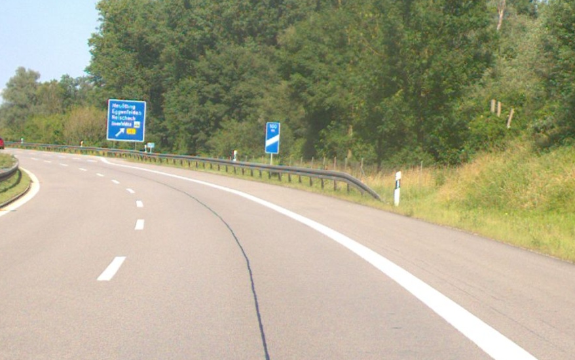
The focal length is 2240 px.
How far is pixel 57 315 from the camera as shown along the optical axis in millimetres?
20762

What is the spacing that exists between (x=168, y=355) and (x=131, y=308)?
4960 millimetres

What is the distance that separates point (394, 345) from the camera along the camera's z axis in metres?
17.5

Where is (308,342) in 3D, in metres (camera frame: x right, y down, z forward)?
(0.17, 1.28, 17.86)

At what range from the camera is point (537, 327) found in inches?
761

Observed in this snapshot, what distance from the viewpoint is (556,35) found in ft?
212

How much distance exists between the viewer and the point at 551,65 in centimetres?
6512

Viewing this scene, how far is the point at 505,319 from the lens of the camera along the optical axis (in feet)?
66.3

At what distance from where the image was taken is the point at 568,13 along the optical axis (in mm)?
63321

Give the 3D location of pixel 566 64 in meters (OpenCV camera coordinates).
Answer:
(8.06, -3.29, 64.72)

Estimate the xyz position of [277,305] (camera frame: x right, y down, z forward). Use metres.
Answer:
(-0.10, 1.22, 21.90)

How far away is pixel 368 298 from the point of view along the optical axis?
23.1 metres

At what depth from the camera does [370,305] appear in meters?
22.0
